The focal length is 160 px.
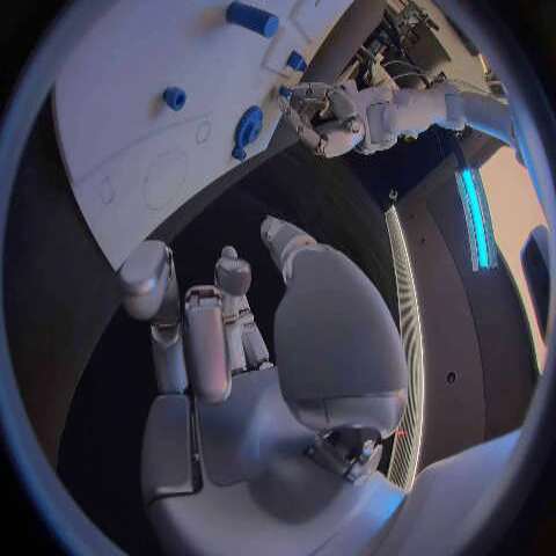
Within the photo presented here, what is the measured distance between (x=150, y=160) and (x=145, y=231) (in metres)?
0.08

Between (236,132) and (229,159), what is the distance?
0.163 ft

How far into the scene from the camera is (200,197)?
264mm

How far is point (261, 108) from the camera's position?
0.20m

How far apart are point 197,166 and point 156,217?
0.08 metres

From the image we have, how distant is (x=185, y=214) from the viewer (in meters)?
0.25

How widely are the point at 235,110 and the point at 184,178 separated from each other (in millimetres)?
101

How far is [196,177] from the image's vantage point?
0.19 meters

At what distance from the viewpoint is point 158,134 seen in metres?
0.09

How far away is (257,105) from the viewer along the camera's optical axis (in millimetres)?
186

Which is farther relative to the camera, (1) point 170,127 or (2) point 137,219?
(2) point 137,219

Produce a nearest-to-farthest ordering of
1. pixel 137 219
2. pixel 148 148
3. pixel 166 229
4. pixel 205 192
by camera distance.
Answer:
pixel 148 148 → pixel 137 219 → pixel 166 229 → pixel 205 192

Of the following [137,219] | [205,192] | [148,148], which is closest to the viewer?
[148,148]

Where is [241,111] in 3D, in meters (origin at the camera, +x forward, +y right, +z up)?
(0.170, -0.045, 0.188)

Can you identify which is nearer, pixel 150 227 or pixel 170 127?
pixel 170 127

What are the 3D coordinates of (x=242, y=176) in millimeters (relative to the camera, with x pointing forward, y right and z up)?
(388, -84, 221)

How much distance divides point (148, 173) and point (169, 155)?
2.7cm

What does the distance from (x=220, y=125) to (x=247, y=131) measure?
0.06 metres

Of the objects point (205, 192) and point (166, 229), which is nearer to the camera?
point (166, 229)

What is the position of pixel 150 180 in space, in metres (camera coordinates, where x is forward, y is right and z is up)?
(0.115, -0.124, 0.078)

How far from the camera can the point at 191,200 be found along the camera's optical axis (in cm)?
24.3

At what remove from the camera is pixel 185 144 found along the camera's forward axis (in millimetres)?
131

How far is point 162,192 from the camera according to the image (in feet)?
0.47
